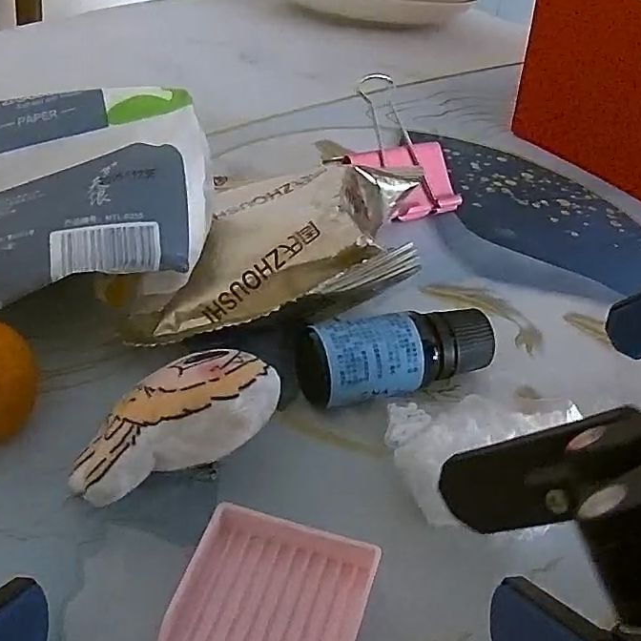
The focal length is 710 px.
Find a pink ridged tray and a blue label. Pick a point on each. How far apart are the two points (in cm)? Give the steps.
Pink ridged tray: pixel (268, 604), depth ≈ 16.5 cm
Blue label: pixel (389, 356), depth ≈ 20.2 cm
Difference across the image ≈ 7.0 cm
Depth difference = 20.2 - 16.5 = 3.7 cm
Distance = √(difference across the image² + depth difference²) = √(7.0² + 3.7²) = 7.9 cm
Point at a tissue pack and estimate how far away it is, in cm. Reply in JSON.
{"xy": [51, 203], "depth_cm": 20.0}
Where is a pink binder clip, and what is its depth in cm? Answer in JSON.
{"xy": [418, 170], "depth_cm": 25.6}
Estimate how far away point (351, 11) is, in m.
0.503
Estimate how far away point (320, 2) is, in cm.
50.4
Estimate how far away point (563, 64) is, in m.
0.333
